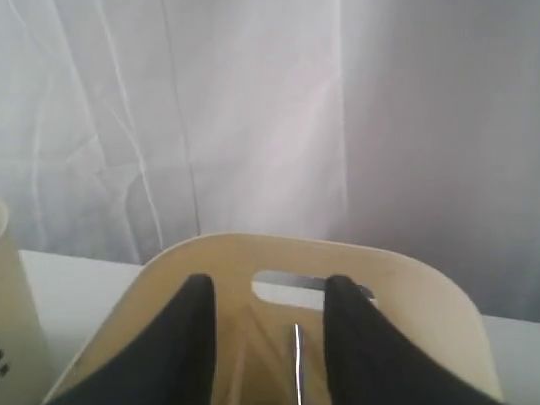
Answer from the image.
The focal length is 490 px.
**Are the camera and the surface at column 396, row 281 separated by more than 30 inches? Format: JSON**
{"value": false}

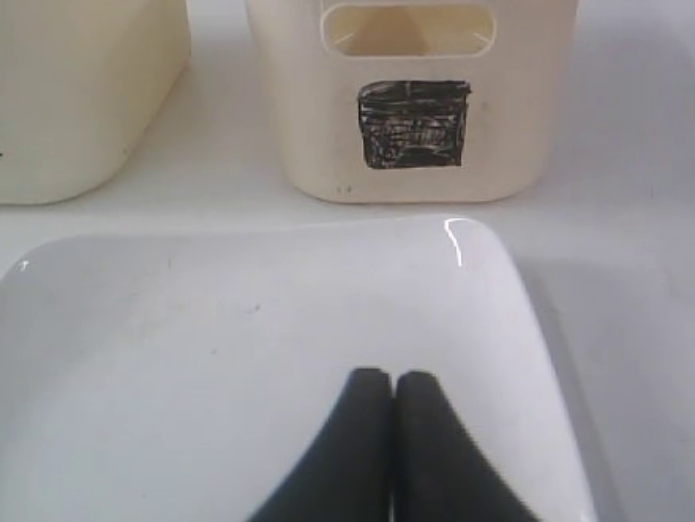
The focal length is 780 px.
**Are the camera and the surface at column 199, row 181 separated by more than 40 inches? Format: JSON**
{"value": false}

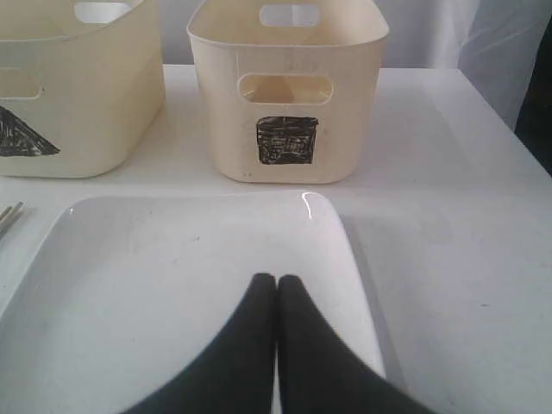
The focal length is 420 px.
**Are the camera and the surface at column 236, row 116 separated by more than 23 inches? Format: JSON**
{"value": false}

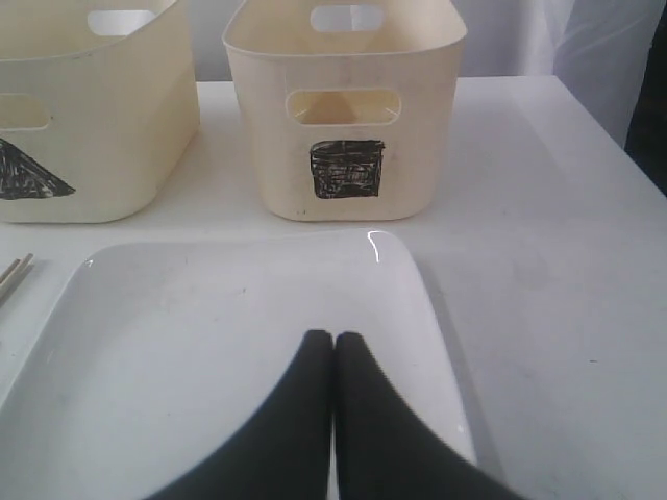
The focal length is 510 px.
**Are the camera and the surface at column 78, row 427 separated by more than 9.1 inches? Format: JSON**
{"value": true}

